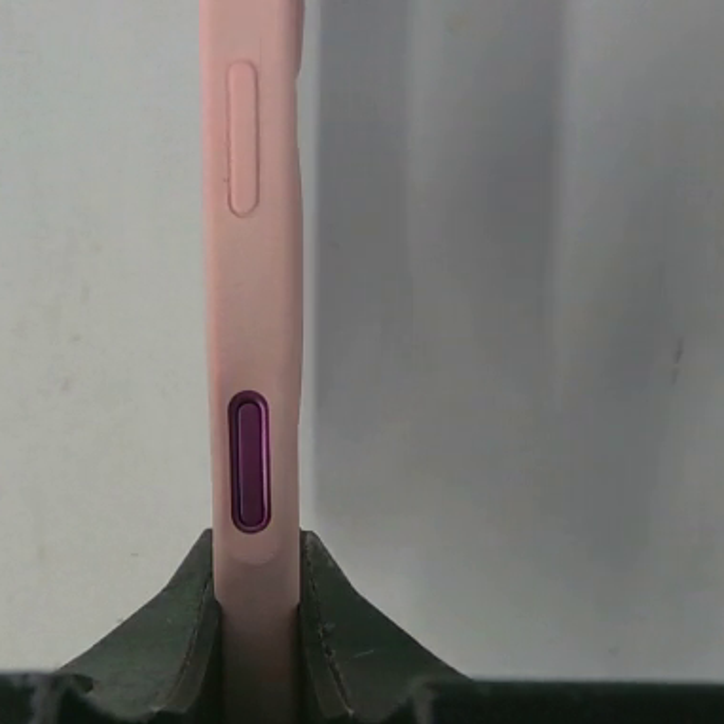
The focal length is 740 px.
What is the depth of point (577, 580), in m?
0.17
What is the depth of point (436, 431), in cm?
18.1
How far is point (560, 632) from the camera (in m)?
0.17
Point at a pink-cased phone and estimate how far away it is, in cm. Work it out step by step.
Location: (256, 285)
Endpoints: (209, 389), (300, 389)
Apparent size = 300 - 209 = 91 px
Actual size ~ 1.2 cm
Depth = focal length * actual size / apparent size = 740 * 1.2 / 91 = 9.8 cm
